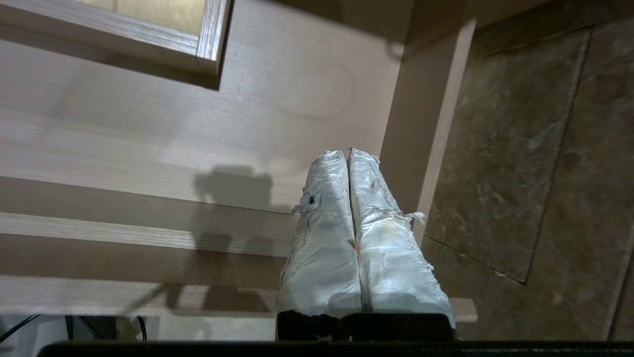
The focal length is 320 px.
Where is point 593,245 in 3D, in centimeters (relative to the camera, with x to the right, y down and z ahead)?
(22.8, 5.6, 26.1)

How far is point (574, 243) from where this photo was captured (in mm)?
276

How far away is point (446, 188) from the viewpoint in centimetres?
46.1

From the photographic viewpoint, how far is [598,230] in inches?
10.22

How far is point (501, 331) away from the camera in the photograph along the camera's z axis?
1.097ft

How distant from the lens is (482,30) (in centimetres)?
43.6

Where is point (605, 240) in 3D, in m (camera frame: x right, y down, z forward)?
(0.231, 0.050, 0.254)

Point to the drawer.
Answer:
(247, 124)

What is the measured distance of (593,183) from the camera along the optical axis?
0.268 metres

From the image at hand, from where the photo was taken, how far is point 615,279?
0.242m

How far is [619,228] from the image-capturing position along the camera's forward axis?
0.245 m
